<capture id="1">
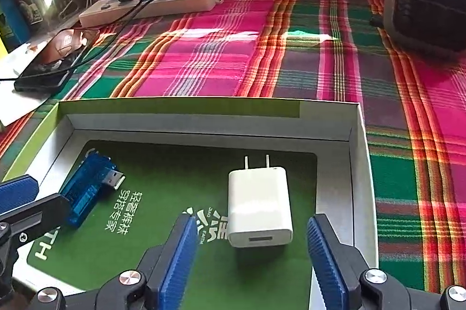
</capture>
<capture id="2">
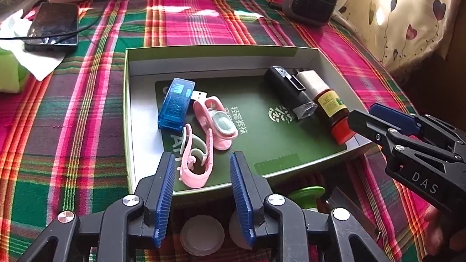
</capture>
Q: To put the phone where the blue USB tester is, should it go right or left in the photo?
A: right
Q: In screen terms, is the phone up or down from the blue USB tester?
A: up
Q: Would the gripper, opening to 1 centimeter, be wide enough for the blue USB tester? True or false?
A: false
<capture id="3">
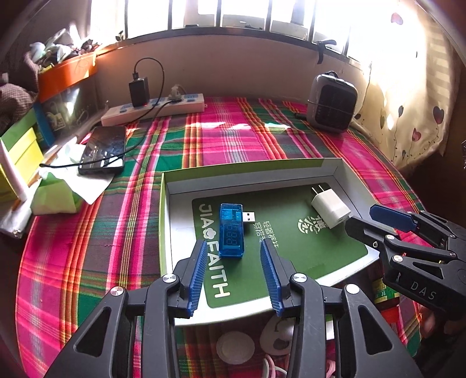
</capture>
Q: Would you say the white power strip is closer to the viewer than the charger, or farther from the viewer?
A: farther
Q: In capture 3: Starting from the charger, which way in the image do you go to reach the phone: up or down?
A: up
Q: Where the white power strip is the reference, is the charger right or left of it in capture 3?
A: right
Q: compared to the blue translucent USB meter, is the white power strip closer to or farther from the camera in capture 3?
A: farther
